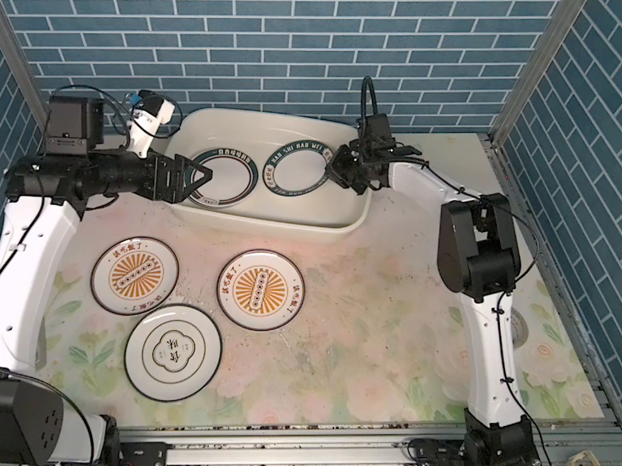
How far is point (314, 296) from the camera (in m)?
0.95
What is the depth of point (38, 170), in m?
0.51
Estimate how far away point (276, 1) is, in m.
0.97
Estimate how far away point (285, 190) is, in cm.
109.7
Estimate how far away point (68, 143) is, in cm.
56.1
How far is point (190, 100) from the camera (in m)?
1.19
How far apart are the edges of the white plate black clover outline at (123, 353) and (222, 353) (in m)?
0.18
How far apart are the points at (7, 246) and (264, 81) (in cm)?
78.7
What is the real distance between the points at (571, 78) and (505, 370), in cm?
67.5
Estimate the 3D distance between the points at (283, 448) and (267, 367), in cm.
13.2
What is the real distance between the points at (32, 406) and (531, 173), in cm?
115.2
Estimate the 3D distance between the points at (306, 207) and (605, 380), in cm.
66.8
